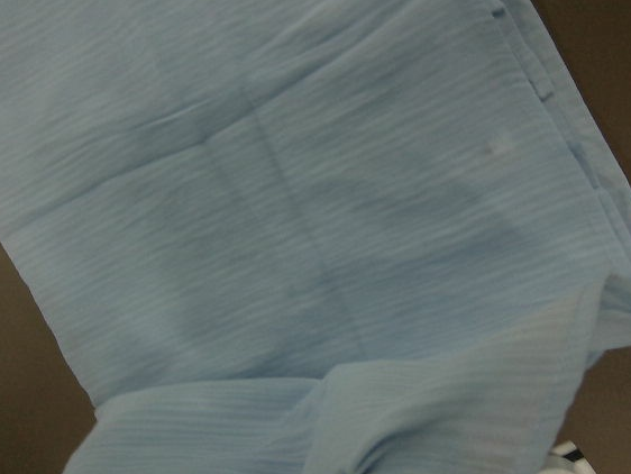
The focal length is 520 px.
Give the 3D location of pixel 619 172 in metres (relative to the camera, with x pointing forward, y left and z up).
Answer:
(0.280, -0.162, 0.035)

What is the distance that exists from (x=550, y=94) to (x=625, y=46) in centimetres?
4.2

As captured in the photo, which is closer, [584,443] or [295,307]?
[295,307]

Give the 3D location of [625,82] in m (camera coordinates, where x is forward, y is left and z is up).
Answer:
(0.272, -0.162, 0.081)

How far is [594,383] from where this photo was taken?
30.2 centimetres

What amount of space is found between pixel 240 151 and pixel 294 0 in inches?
3.55

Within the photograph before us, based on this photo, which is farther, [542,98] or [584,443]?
[584,443]

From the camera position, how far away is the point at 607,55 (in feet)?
0.890

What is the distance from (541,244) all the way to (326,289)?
4.69 inches

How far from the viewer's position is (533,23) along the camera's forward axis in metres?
0.274

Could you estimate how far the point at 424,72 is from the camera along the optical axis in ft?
0.936

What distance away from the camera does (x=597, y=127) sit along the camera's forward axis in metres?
0.278

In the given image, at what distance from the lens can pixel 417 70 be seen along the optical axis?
0.286 meters

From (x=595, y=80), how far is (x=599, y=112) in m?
0.017

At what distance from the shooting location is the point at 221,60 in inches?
11.95

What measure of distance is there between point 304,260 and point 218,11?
155mm

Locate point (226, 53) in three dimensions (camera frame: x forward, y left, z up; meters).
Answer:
(0.303, 0.052, 0.108)

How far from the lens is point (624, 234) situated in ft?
0.924

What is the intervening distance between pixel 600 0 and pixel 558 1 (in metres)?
0.020

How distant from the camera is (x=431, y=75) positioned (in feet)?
0.935
